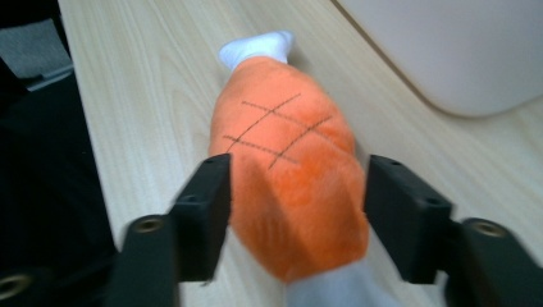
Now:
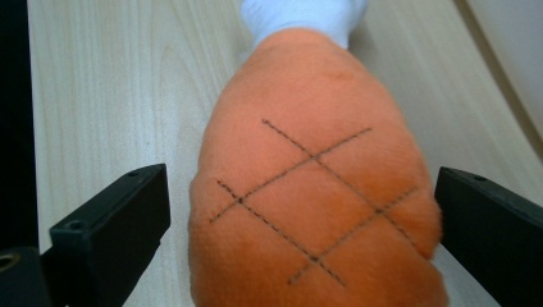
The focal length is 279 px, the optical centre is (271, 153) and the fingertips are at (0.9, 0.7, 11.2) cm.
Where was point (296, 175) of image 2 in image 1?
[263, 121]
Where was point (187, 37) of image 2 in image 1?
[187, 81]
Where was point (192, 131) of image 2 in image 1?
[201, 136]
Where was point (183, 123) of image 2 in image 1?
[195, 132]
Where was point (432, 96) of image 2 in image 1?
[351, 83]
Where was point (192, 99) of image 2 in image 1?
[198, 117]
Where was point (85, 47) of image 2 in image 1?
[120, 101]
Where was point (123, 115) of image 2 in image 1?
[154, 138]
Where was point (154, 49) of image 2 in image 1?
[166, 93]
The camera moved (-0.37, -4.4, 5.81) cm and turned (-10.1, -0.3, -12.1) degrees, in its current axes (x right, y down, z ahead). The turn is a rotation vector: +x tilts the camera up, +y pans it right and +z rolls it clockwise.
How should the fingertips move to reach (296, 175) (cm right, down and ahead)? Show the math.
Same point in image 1: (263, 121)
Lens distortion: small
Without the rotation = (263, 121) rotated by (10.1, 0.3, 12.1) degrees = (277, 69)
Disparity in y = 69 - 175 = -106 px
Pixels from centre = 69 - 153 = -84 px
Depth = (focal length * move down - pixels from centre * move ahead) / disparity = (279 * (-4.4) - (-84) * 5.81) / (-106) = (-1227.6 - (-488.04)) / (-106) = -739.56 / (-106) = 7.0 cm
Right of the camera = (x - centre x) * depth / focal length = (296 - 271) * 7.0 / 279 = 0.6 cm
Down from the camera = (y - centre y) * depth / focal length = (175 - 153) * 7.0 / 279 = 0.6 cm
Offset = (right, down, depth) - fingertips = (0.6, 0.6, 7.0) - (0.9, 0.7, 11.2) = (-0.3, -0.1, -4.2) cm
Between the fingers? maybe
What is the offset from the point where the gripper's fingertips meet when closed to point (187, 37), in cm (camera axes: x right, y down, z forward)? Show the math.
Same point in image 1: (187, 81)
Lens distortion: small
Without the rotation = (187, 81) rotated by (10.1, 0.3, 12.1) degrees = (206, 8)
Disparity in y = 8 - 37 = -29 px
Pixels from centre = 8 - 153 = -145 px
Depth = (focal length * move down - pixels from centre * move ahead) / disparity = (279 * (-4.4) - (-145) * 5.81) / (-29) = (-1227.6 - (-842.45)) / (-29) = -385.15 / (-29) = 13.3 cm
Right of the camera = (x - centre x) * depth / focal length = (187 - 271) * 13.3 / 279 = -4.0 cm
Down from the camera = (y - centre y) * depth / focal length = (37 - 153) * 13.3 / 279 = -5.5 cm
Offset = (right, down, depth) - fingertips = (-4.0, -5.5, 13.3) - (0.9, 0.7, 11.2) = (-4.9, -6.2, 2.1) cm
Between the fingers? no
